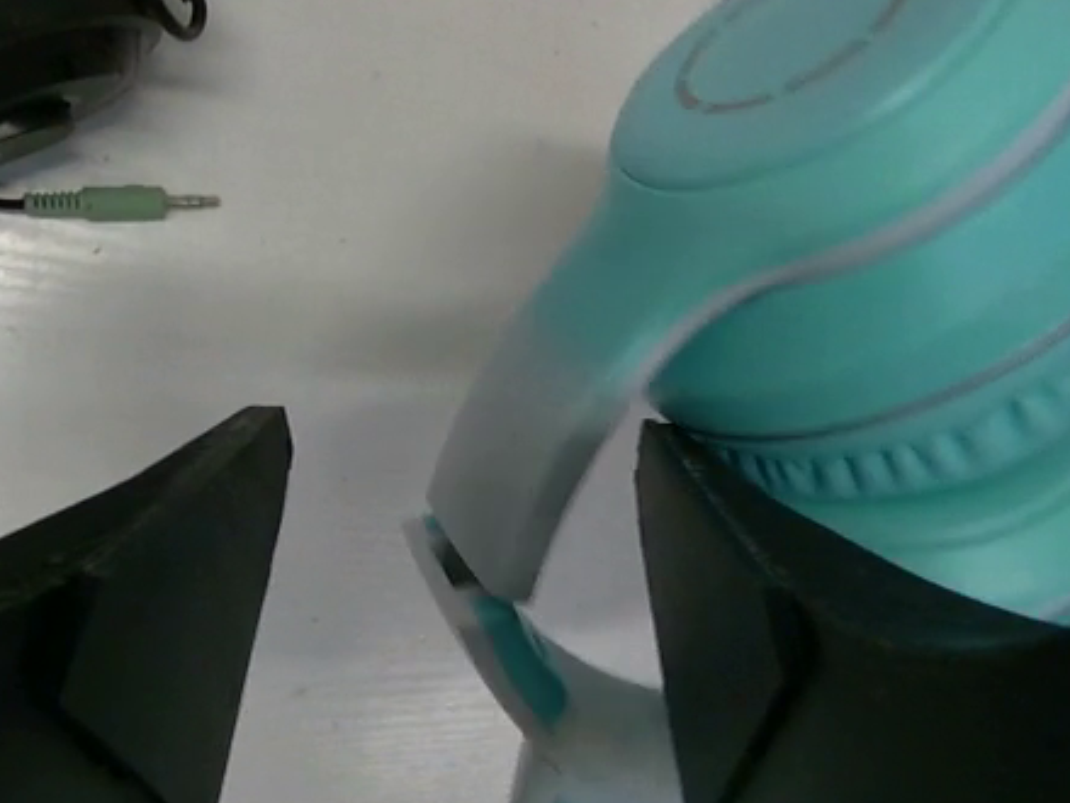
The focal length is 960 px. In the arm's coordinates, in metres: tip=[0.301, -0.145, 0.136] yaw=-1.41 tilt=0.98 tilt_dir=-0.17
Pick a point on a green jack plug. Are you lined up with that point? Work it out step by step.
Green jack plug: pixel (117, 200)
Going straight down, the gripper lands at: (454, 439)
Error right in the image ~ -0.042 m
Error up in the image ~ 0.051 m
Image right, in the arm's axes = (cos(yaw), sin(yaw)) = (cos(-1.41), sin(-1.41)) = (0.160, -0.987)
Image up, in the arm's axes = (-sin(yaw), cos(yaw)) = (0.987, 0.160)
Move = error right * image right + error up * image up = -0.042 * (0.160, -0.987) + 0.051 * (0.987, 0.160) = (0.044, 0.050) m
Goal = tip + move = (0.301, -0.145) + (0.044, 0.050) = (0.345, -0.095) m
Distance to move = sqrt(0.044**2 + 0.050**2) = 0.067 m
Lined up (within 0.02 m)? 0.067 >= 0.02, so no
